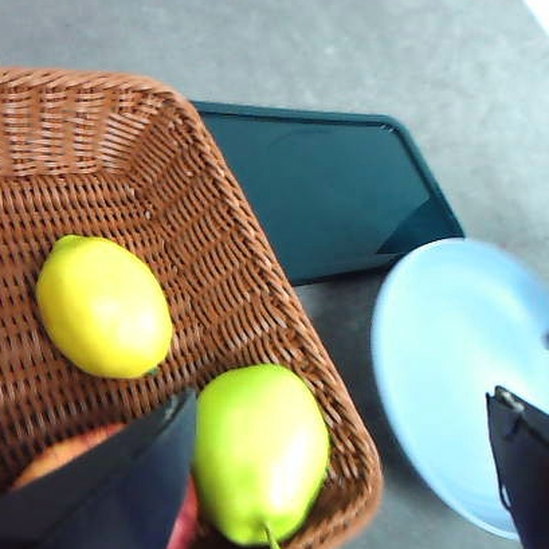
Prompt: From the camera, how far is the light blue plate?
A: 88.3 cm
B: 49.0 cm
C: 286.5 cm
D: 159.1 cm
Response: B

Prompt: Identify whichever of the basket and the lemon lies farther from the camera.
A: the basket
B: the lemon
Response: A

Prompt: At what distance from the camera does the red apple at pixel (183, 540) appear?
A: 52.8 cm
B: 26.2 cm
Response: B

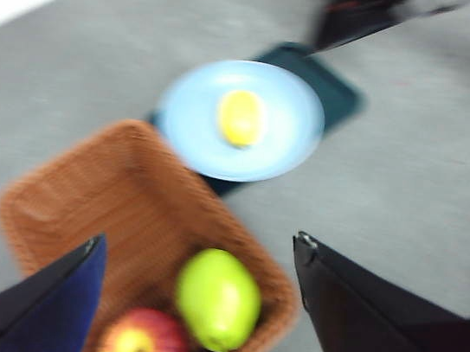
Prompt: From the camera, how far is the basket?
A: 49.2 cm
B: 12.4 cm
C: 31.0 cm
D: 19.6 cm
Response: A

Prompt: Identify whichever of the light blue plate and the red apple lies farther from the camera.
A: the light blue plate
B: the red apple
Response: A

